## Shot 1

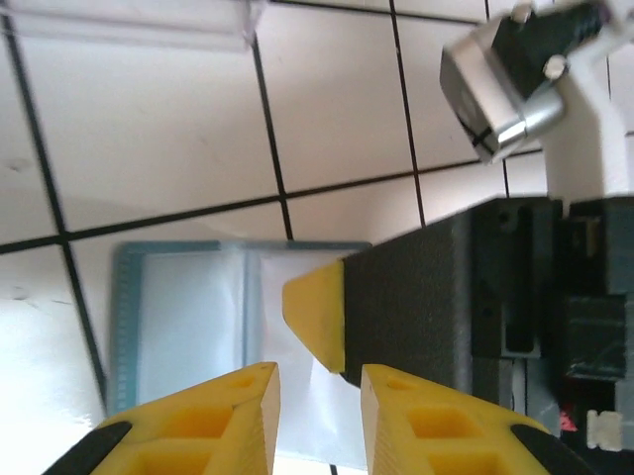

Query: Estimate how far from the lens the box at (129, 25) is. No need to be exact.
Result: Roughly 164 mm from the viewpoint.
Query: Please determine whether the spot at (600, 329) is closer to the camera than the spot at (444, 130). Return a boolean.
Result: true
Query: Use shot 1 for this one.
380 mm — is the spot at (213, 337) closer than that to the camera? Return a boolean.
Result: true
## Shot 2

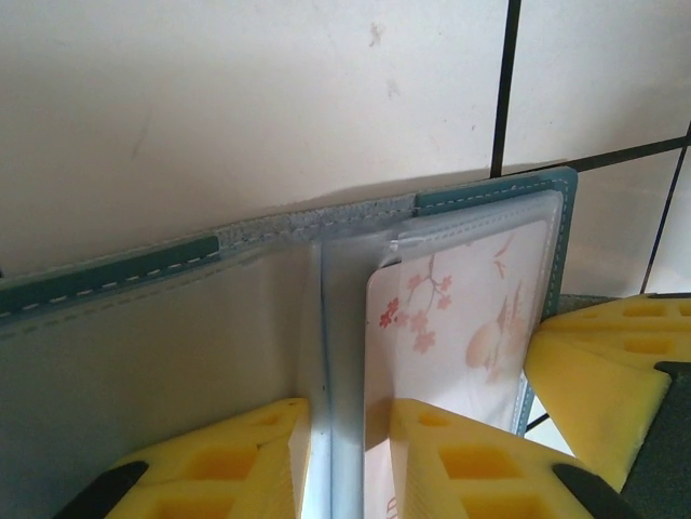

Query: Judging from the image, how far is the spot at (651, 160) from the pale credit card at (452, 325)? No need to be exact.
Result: I'd say 101 mm.
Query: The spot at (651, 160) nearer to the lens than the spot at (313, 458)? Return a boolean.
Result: false
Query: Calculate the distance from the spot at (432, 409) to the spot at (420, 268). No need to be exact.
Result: Somewhere around 28 mm.
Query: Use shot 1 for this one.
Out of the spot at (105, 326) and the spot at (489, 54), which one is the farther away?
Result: I think the spot at (105, 326).
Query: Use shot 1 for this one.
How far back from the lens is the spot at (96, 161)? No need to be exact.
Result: That's 159 mm.
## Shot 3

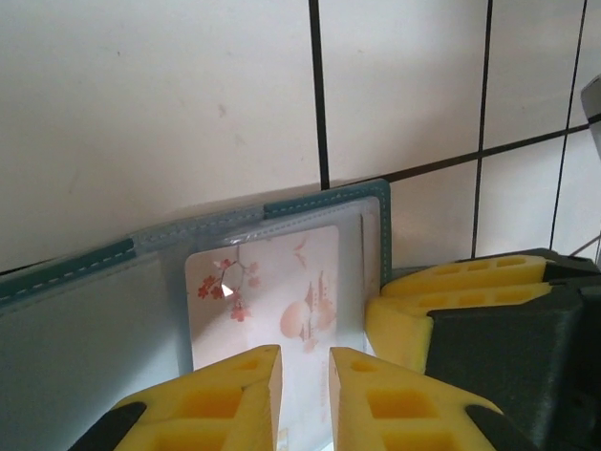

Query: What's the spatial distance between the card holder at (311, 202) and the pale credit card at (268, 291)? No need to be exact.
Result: Estimated: 35 mm.
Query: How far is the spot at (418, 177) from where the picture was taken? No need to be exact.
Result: Estimated at 166 mm.
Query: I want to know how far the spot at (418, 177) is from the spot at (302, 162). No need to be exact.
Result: approx 63 mm
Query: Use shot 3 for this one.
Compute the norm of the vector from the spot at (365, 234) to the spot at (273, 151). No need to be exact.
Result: Looks like 49 mm.
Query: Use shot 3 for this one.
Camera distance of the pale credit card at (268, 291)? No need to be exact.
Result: Around 118 mm.
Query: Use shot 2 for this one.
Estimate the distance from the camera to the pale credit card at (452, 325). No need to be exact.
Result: Somewhere near 99 mm.
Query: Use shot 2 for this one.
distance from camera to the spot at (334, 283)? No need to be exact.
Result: Its depth is about 84 mm.
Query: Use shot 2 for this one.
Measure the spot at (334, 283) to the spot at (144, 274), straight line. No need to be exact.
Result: About 34 mm, straight-line.
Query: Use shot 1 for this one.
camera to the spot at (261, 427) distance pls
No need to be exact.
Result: 68 mm from the camera.
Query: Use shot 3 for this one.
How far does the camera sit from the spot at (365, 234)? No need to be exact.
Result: Around 144 mm.
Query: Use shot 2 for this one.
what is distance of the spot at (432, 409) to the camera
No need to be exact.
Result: Estimated at 83 mm.
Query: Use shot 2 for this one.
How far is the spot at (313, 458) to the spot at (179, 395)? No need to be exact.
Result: Around 35 mm, point to point.
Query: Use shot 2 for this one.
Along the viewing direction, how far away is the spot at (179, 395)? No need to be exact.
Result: I'd say 76 mm.
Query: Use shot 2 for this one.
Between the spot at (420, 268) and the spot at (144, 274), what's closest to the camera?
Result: The spot at (144, 274).
